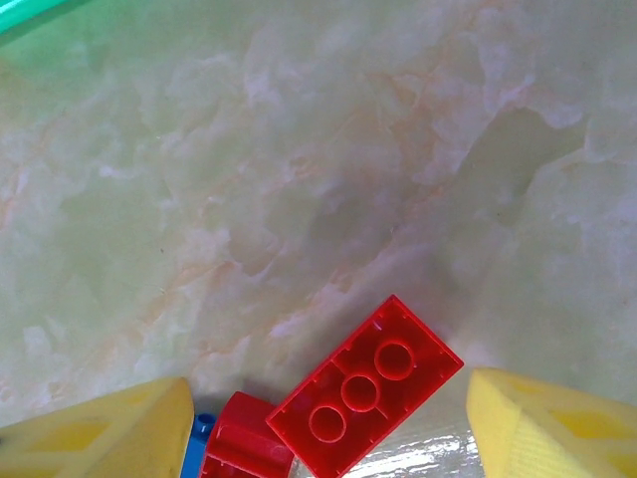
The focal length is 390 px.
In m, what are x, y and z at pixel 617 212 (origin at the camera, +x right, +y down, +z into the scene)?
(0.105, -0.010, 0.136)

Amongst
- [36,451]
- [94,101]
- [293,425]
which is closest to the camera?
[36,451]

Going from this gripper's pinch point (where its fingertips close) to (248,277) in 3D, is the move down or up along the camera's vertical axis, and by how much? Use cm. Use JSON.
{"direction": "up", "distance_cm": 2.1}

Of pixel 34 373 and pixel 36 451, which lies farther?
pixel 34 373

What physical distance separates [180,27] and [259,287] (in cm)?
12.3

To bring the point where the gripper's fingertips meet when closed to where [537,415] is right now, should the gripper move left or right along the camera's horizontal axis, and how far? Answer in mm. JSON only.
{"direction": "right", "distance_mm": 36}

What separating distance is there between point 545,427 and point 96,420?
0.263 feet

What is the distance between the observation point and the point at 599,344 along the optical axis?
5.35 inches

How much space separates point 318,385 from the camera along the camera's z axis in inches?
5.38

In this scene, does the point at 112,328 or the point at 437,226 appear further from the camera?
the point at 112,328

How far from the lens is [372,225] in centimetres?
15.4

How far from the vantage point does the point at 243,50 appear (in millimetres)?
167

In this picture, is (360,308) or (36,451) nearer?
(36,451)

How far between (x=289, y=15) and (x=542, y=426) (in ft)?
0.555

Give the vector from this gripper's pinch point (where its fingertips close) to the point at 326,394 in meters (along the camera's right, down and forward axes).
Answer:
(0.000, 0.018, 0.044)

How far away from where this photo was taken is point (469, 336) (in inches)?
5.70

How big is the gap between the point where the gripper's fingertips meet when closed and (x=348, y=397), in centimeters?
4.3

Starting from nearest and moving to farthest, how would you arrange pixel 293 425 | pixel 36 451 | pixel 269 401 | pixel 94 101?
pixel 36 451
pixel 293 425
pixel 269 401
pixel 94 101

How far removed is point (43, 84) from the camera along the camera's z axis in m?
0.188

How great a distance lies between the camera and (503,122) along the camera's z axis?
14.5 centimetres

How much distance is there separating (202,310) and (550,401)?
0.134 m

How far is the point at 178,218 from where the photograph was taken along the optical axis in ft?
0.560

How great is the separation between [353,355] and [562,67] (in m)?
0.130

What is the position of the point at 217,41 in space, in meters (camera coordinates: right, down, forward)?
(-0.046, -0.088, 0.170)

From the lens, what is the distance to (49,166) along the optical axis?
186 millimetres

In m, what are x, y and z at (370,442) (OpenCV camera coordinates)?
(0.017, 0.069, 0.132)

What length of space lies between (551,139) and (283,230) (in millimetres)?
108
